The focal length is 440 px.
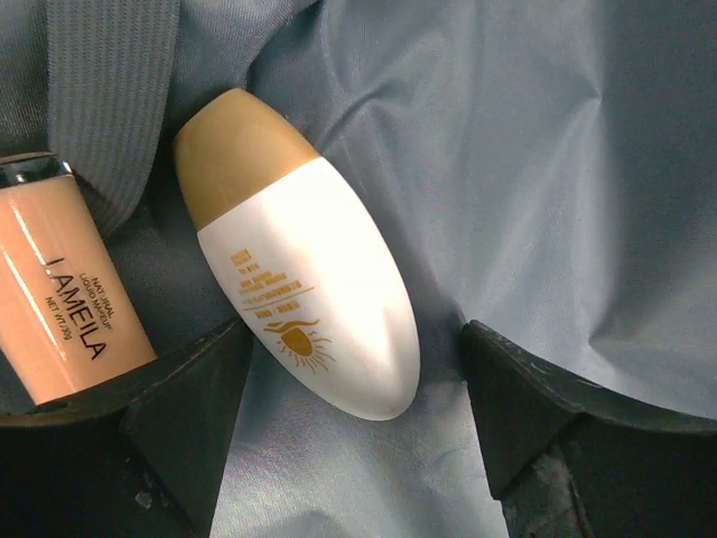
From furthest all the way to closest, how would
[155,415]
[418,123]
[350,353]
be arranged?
[418,123]
[350,353]
[155,415]

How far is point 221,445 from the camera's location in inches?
4.70

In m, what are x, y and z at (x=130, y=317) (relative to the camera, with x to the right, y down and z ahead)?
(-0.062, 0.012, 0.118)

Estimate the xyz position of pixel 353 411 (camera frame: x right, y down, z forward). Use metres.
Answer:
(-0.002, 0.039, 0.122)

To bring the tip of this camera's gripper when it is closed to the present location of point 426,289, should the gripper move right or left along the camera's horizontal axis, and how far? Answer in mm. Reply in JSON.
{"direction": "right", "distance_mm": 23}

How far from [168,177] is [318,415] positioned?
0.294 ft

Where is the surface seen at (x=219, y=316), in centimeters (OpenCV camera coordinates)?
(-4.3, 1.3, 13.4)

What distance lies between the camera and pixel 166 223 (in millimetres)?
124

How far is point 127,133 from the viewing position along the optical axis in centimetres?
9.8

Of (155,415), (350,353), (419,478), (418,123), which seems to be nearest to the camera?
(155,415)

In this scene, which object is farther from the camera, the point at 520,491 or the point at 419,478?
the point at 419,478

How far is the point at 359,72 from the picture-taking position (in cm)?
11.6

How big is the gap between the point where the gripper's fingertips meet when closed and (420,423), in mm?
39

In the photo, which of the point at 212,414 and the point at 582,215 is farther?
the point at 582,215

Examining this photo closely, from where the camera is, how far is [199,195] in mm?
105

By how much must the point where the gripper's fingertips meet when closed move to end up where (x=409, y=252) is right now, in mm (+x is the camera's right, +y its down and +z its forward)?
(17, -26, -14)

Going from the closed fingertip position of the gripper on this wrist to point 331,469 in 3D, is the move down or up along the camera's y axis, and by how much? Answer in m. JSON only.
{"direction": "down", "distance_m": 0.052}

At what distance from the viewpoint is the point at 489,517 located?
0.161 metres

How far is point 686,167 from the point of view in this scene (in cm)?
13.3

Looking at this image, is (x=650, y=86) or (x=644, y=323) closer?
(x=650, y=86)

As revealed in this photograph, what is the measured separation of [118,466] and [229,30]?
0.090 metres

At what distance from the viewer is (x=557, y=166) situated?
0.134m

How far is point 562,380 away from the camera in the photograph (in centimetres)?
9.2

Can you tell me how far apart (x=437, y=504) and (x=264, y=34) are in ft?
0.529

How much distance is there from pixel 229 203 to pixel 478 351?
0.081m

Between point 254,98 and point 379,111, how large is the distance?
0.035 m

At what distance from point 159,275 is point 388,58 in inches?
3.52
